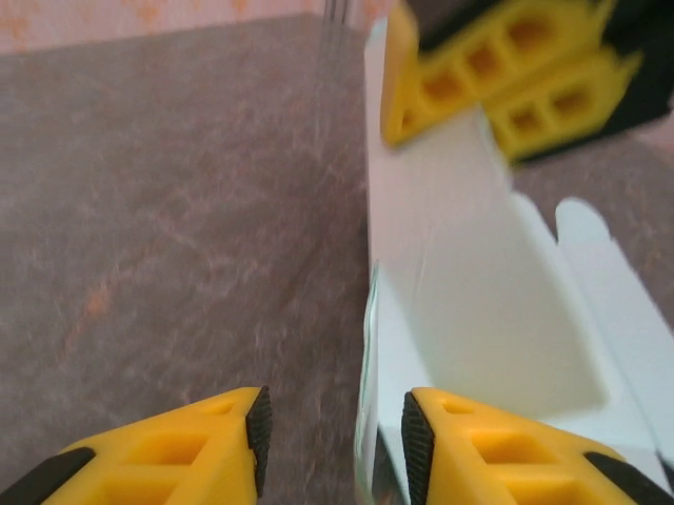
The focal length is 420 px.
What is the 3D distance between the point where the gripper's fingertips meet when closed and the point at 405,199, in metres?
0.056

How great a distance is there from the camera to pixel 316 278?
247 mm

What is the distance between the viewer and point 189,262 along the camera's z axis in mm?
241

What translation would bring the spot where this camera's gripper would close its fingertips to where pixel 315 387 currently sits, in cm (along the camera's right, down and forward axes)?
(-0.9, 2.9, 10.2)

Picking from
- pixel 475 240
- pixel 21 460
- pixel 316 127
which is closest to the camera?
pixel 475 240

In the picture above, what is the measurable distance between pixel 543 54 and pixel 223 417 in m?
0.103

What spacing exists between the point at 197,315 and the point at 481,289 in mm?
166

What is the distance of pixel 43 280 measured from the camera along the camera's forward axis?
21.6cm

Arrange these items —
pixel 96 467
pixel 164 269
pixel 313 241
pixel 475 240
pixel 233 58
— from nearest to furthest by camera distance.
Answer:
pixel 96 467 < pixel 475 240 < pixel 164 269 < pixel 313 241 < pixel 233 58

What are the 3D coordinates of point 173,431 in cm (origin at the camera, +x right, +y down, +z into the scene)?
(-2.7, 3.1, 7.1)

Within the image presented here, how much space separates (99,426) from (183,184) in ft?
0.574

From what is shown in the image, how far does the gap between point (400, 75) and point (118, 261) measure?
195mm

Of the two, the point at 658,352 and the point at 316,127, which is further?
the point at 316,127

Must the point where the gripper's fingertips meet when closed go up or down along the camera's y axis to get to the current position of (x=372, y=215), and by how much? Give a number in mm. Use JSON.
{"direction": "up", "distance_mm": 46}

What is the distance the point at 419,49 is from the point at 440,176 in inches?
1.23

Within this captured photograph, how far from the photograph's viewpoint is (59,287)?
215 millimetres

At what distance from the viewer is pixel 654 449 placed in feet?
0.638

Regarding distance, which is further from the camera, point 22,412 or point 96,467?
point 22,412

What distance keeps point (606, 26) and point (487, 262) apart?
5.6 cm

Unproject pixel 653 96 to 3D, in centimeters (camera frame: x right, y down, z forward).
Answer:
(7.5, -3.7, 9.6)

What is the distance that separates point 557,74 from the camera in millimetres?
98

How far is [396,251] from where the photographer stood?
107mm

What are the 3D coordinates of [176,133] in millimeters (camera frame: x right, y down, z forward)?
(-130, -101, 345)

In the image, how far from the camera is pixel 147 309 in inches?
8.41

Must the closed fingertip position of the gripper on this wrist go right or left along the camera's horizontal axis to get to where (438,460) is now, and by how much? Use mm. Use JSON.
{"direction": "right", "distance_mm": 16}

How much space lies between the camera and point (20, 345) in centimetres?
18.8

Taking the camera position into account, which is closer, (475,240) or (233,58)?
(475,240)
